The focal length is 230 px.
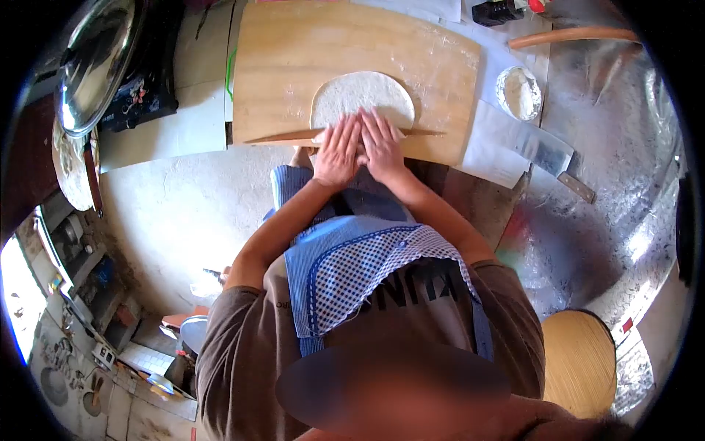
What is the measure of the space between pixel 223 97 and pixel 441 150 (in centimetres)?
56.0

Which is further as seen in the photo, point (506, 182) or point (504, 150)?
point (506, 182)

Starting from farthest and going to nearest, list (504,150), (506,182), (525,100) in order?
(506,182) > (504,150) > (525,100)

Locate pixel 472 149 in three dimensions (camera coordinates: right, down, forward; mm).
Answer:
(342, -219, 525)

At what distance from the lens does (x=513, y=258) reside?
2.086 ft

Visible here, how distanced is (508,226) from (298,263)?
76.0 cm

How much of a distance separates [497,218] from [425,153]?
0.462 meters

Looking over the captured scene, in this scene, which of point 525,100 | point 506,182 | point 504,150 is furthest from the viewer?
point 506,182

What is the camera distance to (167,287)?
1.775 meters

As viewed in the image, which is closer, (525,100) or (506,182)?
(525,100)

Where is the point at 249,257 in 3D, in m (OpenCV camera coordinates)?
(-0.155, 0.043, 0.332)

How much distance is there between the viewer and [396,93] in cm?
42.2

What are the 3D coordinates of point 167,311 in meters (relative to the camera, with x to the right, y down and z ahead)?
(-2.245, 1.009, 2.014)

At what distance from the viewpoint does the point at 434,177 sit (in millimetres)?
1249

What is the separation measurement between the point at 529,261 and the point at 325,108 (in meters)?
0.737

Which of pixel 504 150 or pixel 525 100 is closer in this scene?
pixel 525 100

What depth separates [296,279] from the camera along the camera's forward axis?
0.230m

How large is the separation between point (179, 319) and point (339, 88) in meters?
1.945

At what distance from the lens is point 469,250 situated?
13.35 inches

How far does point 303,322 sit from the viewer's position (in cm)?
19.3

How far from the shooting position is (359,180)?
2.071ft

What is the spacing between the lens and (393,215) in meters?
0.561

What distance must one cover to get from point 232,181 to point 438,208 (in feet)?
4.189
